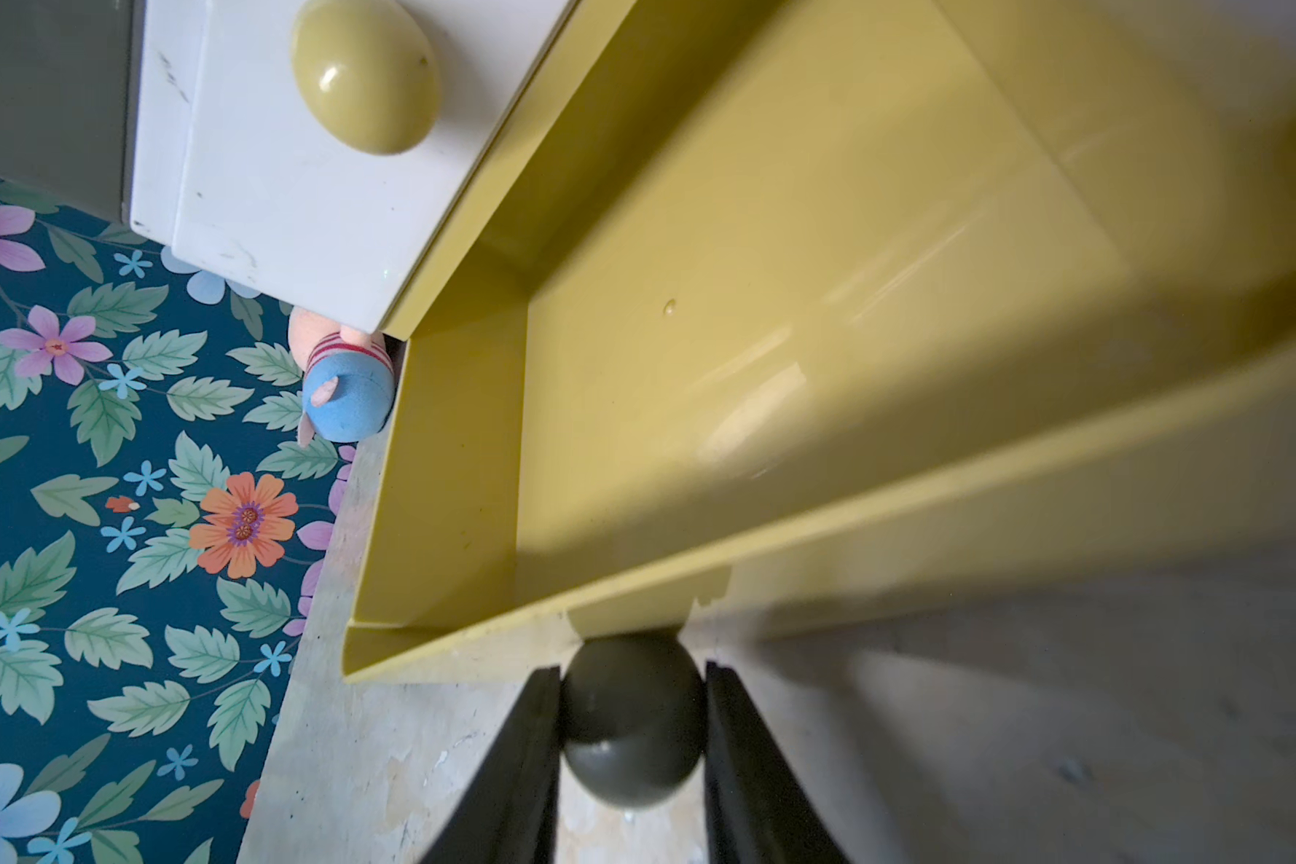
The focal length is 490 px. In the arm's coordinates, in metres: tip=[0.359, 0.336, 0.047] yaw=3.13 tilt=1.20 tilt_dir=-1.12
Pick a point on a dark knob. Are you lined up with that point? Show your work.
Dark knob: pixel (630, 728)
Going straight down, the gripper lands at: (622, 694)
Gap right in the image ≈ 0.011 m
Gap up in the image ≈ -0.005 m
Image right, in the arm's axes = (cos(yaw), sin(yaw)) = (cos(3.13), sin(3.13)) = (-1.000, 0.012)
Image up, in the arm's axes = (-sin(yaw), cos(yaw)) = (-0.012, -1.000)
Move = gap right · image right + gap up · image up = 0.011 · (-1.000, 0.012) + (-0.005) · (-0.012, -1.000) = (-0.011, 0.005) m
Goal = tip + move = (0.359, 0.336) + (-0.011, 0.005) = (0.348, 0.341) m
Length of the move = √((-0.011)² + 0.005²) = 0.012 m
Lined up (within 0.02 m)? 0.012 < 0.02, so yes
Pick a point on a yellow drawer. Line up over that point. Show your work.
Yellow drawer: pixel (457, 458)
Going straight down, the gripper lands at: (622, 694)
Gap right in the image ≈ -0.091 m
Gap up in the image ≈ 0.077 m
Image right, in the arm's axes = (cos(yaw), sin(yaw)) = (cos(3.13), sin(3.13)) = (-1.000, 0.012)
Image up, in the arm's axes = (-sin(yaw), cos(yaw)) = (-0.012, -1.000)
Move = gap right · image right + gap up · image up = -0.091 · (-1.000, 0.012) + 0.077 · (-0.012, -1.000) = (0.090, -0.078) m
Goal = tip + move = (0.359, 0.336) + (0.090, -0.078) = (0.449, 0.258) m
Length of the move = √(0.090² + (-0.078)²) = 0.119 m
Already lined up (within 0.02 m)? 0.119 ≥ 0.02, so no
